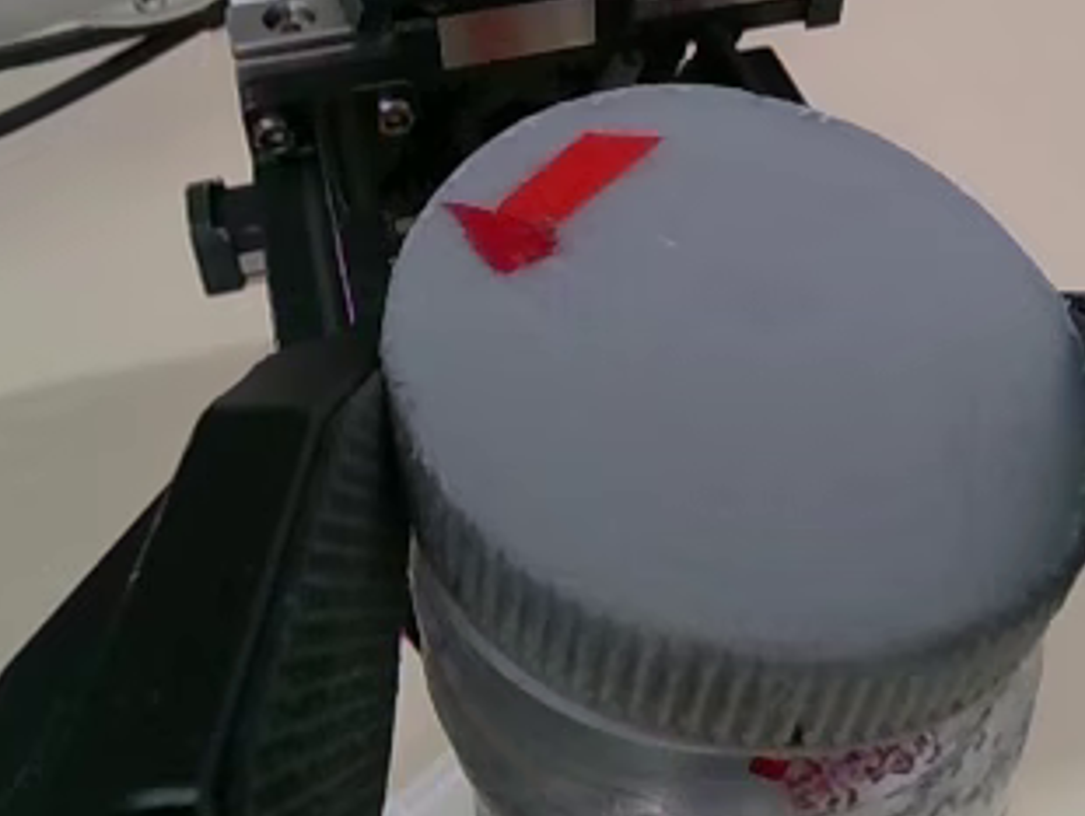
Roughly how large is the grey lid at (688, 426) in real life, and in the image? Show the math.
Actual size ≈ 4.5 cm
Endpoints: (410, 481), (1080, 349)
Size in the image = √((1080 − 410)² + (481 − 349)²) = 683 px
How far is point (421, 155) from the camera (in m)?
0.160
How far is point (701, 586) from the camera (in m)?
0.077
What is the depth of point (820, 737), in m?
0.079
